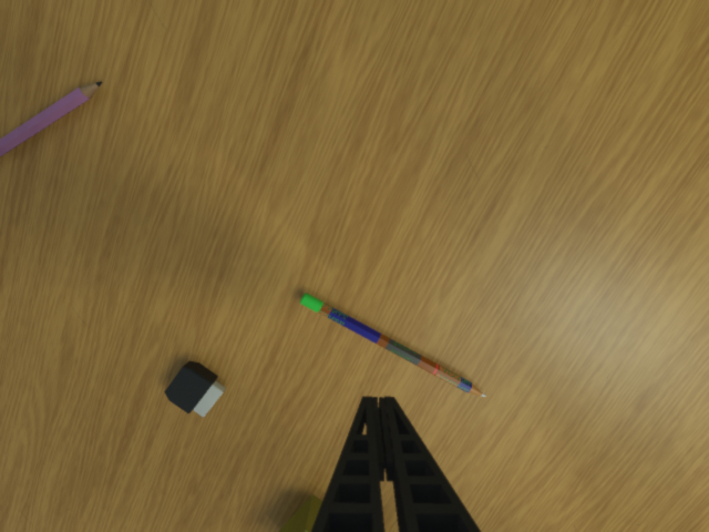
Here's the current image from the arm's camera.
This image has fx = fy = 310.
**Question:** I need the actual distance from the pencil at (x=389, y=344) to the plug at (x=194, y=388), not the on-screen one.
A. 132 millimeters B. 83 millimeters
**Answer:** A.

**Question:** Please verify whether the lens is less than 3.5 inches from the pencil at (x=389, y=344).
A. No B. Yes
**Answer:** A.

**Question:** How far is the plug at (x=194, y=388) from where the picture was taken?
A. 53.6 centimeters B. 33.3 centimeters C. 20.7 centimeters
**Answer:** C.

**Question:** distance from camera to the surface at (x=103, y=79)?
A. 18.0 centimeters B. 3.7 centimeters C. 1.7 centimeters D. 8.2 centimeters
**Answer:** A.

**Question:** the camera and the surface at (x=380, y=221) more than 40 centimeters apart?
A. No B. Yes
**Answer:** A.

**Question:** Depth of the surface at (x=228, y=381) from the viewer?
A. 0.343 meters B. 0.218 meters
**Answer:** B.

